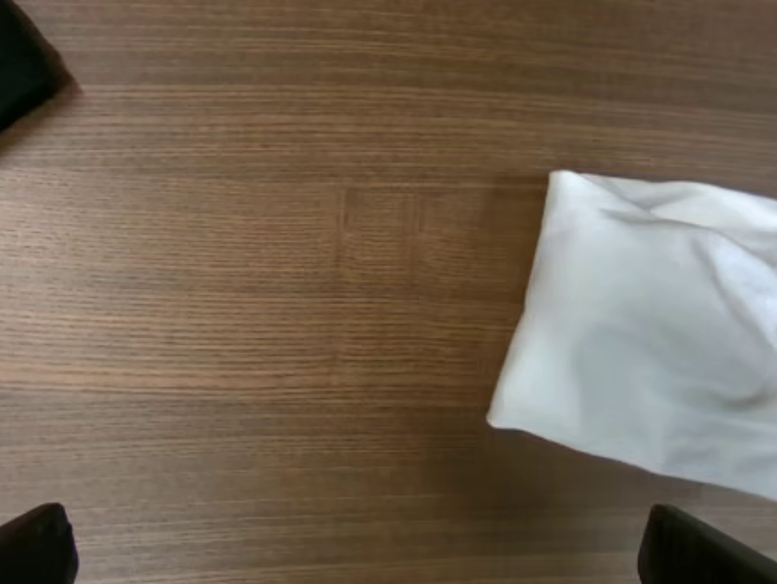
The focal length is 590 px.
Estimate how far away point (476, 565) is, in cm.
29.8
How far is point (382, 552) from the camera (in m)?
0.291
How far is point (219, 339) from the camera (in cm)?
27.0
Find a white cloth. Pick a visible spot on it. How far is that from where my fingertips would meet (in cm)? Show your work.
Where the fingertips would meet: at (356, 535), depth ≈ 9.5 cm
White cloth: at (725, 355), depth ≈ 28.9 cm
Forward = object depth - fingertip depth = 28.9 - 9.5 = 19.4 cm
Right of the fingertips ≈ 18.1 cm
Down from the fingertips ≈ -2.0 cm
Total distance = √(forward² + right² + down²) = √(19.4² + 18.1² + (-2.0)²) = 26.6 cm
